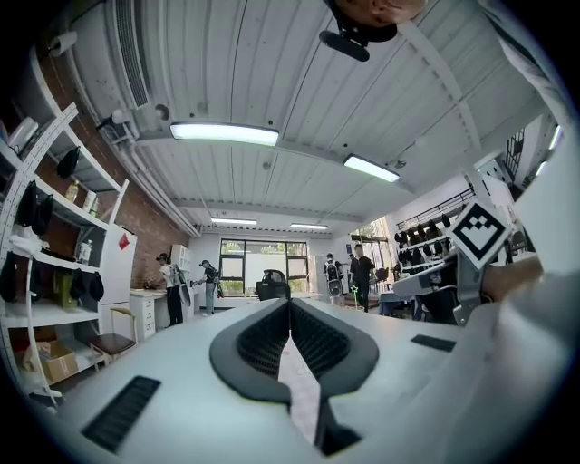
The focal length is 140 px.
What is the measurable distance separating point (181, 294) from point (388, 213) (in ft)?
20.64

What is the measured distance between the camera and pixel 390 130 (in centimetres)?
153.6

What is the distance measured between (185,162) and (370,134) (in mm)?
3102

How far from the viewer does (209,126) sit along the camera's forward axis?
1122 mm

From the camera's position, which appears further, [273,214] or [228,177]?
[273,214]

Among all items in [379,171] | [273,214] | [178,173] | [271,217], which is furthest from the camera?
[271,217]

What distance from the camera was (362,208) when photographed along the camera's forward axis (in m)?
4.02

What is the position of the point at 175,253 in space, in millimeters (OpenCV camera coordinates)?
(-3167, 574, 3154)

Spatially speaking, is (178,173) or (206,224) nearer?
(178,173)

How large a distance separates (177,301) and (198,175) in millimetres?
2553

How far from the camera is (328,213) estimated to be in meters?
4.17

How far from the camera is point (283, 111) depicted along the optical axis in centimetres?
139.7

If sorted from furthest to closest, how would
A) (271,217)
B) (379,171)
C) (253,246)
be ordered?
(253,246), (271,217), (379,171)

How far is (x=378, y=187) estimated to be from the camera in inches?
113.99

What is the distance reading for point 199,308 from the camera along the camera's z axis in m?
3.73

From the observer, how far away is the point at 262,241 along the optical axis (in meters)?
5.14

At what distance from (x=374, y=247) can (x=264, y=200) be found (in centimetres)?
517.7

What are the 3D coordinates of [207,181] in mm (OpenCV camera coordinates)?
(-1708, -1061, 2508)

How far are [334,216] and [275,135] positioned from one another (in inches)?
133.14

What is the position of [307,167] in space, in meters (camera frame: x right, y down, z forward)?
(0.338, -1.215, 2.386)

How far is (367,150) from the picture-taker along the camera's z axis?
1954mm

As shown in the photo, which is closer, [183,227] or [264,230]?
[183,227]

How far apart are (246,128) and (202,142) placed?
983mm
